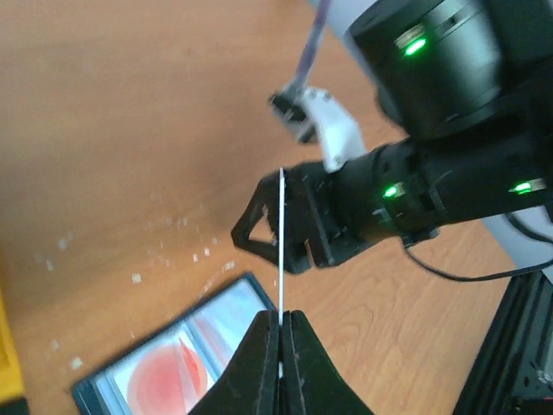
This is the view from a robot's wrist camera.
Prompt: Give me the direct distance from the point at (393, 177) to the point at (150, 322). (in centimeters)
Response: It comes to 20.3 cm.

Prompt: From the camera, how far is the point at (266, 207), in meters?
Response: Close to 0.232 m.

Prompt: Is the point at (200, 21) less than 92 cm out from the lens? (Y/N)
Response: Y.

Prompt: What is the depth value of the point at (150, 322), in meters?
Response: The camera is 0.256 m from the point at (150, 322).

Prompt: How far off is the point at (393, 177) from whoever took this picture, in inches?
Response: I'd estimate 7.3 in.

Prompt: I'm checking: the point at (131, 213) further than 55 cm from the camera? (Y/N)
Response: N.

